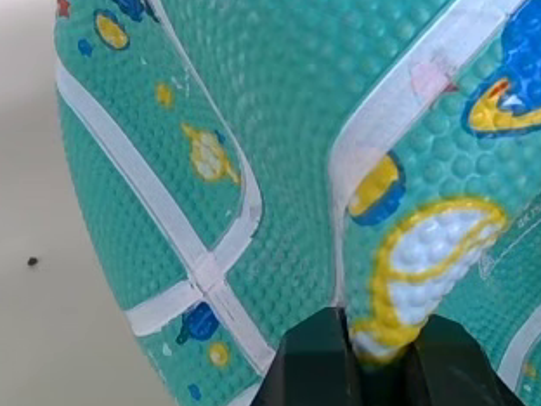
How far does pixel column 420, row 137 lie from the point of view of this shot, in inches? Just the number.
2.8

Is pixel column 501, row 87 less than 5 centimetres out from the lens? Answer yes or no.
no

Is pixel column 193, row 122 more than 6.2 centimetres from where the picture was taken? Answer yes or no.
yes

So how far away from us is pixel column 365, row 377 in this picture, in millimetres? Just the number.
77

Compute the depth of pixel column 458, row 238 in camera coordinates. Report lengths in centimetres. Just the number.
7.2

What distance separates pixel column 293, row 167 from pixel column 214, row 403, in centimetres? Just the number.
6.1

